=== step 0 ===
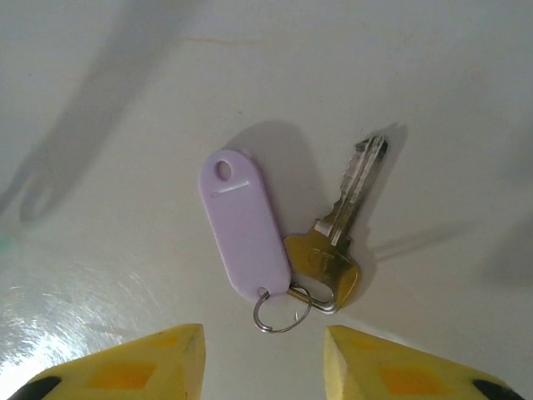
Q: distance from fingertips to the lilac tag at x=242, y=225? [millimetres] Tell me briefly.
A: It measures 33 millimeters.
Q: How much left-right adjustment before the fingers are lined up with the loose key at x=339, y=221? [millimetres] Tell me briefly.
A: That's 20 millimeters to the right.
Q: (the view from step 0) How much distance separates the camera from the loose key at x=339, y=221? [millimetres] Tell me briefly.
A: Approximately 97 millimeters.
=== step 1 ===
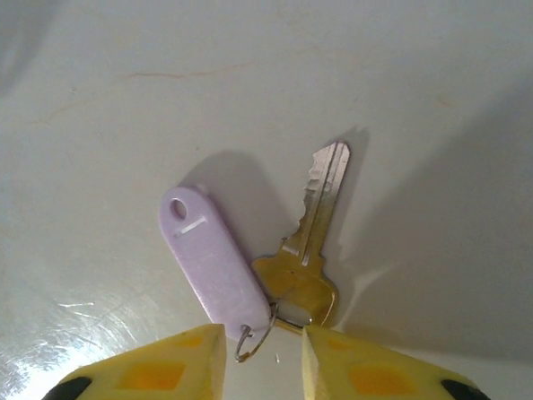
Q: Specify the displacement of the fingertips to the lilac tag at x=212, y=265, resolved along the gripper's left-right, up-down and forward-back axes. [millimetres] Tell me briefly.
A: 15 millimeters to the left, 16 millimeters up and 12 millimeters forward to get there.
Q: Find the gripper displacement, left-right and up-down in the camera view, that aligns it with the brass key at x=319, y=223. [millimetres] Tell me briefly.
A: 13 millimeters to the right and 32 millimeters up should do it.
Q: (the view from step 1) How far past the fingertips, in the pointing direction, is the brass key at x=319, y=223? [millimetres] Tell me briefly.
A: Approximately 7 millimeters.
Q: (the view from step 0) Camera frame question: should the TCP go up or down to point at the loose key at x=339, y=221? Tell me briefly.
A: The gripper should go up.
